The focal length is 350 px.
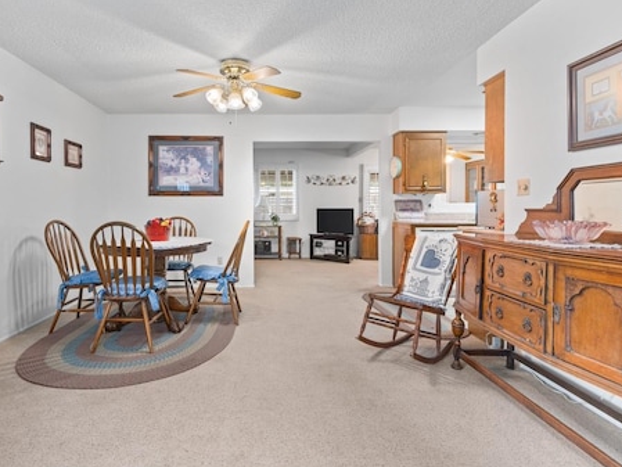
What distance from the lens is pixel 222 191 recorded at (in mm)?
4815

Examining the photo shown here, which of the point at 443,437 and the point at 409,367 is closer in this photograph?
the point at 443,437

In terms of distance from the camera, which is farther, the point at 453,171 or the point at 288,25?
the point at 453,171

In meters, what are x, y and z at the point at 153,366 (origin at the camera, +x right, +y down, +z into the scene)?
(-1.10, 0.91, 2.35)

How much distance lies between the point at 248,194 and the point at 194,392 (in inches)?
126

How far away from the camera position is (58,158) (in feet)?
11.1

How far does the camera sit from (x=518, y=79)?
257 centimetres

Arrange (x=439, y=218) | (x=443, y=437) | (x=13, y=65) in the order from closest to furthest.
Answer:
(x=443, y=437), (x=13, y=65), (x=439, y=218)

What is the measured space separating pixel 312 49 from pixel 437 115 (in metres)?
2.71

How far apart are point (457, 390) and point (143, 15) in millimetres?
3102

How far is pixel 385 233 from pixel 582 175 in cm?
315

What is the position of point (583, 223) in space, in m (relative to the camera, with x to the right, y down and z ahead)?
(1.27, -0.06, 1.85)

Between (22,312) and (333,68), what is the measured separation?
3604mm

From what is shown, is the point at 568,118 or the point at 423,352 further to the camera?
the point at 423,352

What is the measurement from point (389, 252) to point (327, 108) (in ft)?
7.24

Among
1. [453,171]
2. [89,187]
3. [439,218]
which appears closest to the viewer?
[89,187]

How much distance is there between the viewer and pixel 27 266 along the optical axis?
2.90m

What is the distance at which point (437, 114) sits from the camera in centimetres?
494

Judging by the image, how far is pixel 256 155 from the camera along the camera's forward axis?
765 centimetres

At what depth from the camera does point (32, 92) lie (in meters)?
2.90

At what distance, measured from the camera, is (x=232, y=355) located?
261 cm

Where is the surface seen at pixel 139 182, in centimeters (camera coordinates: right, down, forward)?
(-245, -73, 463)

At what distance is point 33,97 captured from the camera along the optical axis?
2.93 meters
